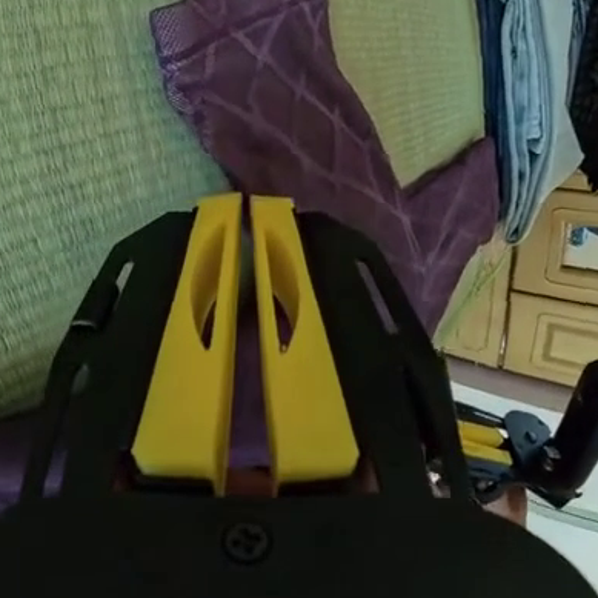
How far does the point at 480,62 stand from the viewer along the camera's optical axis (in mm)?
593

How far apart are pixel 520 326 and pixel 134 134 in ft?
7.08

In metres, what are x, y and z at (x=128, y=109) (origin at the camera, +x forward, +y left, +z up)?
(0.205, 0.092, 0.100)

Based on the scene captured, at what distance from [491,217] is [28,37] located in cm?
65.2

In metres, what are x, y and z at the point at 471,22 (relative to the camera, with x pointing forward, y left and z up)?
(0.549, -0.280, 0.409)

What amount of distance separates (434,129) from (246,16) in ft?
1.11

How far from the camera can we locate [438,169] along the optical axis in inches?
20.19

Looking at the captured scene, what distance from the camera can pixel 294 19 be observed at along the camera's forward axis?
241 millimetres

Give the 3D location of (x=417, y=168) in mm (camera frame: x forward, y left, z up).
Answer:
(470, -138, 144)

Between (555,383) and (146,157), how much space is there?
93.09 inches

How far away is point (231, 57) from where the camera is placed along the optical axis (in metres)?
0.22

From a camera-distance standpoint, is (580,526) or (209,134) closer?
(209,134)

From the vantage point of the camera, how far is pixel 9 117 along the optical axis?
0.524 ft

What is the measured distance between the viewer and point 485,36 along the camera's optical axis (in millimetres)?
576

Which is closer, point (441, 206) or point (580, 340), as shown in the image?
point (441, 206)

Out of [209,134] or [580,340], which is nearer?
[209,134]

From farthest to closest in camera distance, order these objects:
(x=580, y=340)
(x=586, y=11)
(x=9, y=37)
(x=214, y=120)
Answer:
(x=580, y=340), (x=586, y=11), (x=214, y=120), (x=9, y=37)

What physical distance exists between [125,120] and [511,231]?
707 millimetres

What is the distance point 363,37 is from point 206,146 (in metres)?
0.22

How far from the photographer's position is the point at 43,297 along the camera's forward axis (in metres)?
0.20

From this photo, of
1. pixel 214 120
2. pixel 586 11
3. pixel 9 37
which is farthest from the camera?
pixel 586 11

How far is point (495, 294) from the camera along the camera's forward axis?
2008mm

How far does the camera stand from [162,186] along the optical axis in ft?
0.77
